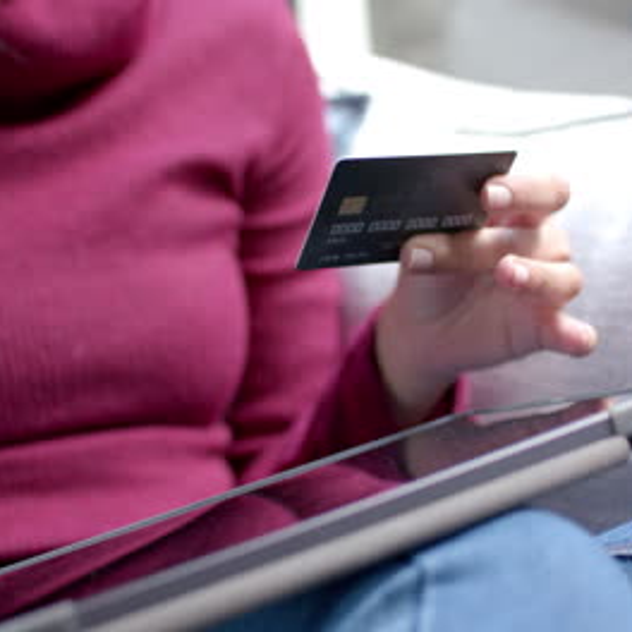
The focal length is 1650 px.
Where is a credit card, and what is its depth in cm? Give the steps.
Location: (396, 204)
Endpoints: (302, 245), (515, 156)
Size in the image = √((515 − 302)² + (245 − 156)²) = 231 px
True size ≈ 8.3 cm
Distance = focal length × true size ÷ size in the image = 1650 × 8.3 ÷ 231 = 59.3 cm
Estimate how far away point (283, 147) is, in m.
0.81
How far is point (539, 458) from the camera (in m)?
0.52
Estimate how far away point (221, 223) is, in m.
0.78
